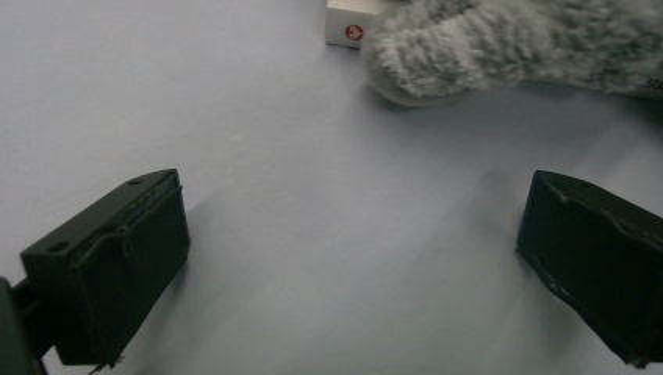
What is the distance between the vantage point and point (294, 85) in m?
0.120

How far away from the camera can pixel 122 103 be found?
0.115 meters

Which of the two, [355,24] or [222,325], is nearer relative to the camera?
[222,325]

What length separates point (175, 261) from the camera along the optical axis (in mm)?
83

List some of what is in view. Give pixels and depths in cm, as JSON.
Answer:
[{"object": "sock", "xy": [516, 47], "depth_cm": 8.5}]

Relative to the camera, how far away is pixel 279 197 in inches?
4.07

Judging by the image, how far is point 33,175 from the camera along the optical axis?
10.4cm

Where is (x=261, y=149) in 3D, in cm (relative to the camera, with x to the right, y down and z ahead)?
(-2.3, -1.2, 11.0)

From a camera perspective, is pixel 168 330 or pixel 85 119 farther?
pixel 85 119

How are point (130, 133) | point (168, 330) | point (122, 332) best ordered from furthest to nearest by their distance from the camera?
point (130, 133) → point (168, 330) → point (122, 332)

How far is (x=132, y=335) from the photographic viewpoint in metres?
0.065

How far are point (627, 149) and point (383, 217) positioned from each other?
0.087m

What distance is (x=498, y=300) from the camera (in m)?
0.093

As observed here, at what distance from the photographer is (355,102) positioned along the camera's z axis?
0.118 metres

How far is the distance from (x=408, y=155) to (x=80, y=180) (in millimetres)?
103

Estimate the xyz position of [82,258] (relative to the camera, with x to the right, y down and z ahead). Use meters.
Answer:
(-0.040, 0.011, 0.054)

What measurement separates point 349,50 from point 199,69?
0.181ft

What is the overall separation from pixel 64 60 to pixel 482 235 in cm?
15.5
